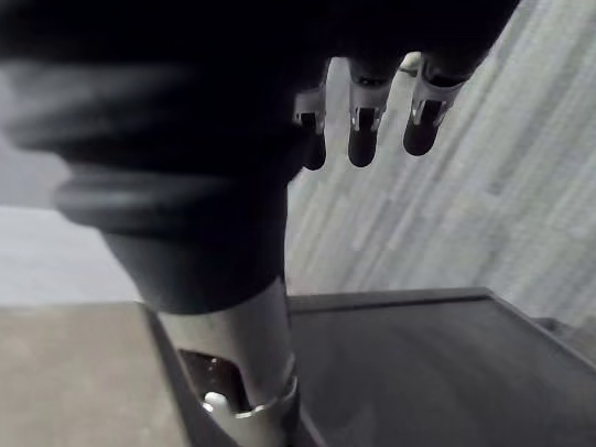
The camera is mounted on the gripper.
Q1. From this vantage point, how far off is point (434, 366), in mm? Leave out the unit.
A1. 231

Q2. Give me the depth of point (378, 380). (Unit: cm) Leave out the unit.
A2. 19.9

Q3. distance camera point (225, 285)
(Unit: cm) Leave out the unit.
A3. 6.1

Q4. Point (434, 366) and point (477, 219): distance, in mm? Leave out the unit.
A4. 452

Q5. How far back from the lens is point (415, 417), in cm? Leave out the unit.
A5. 17.8

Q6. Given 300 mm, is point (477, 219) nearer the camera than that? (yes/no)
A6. No

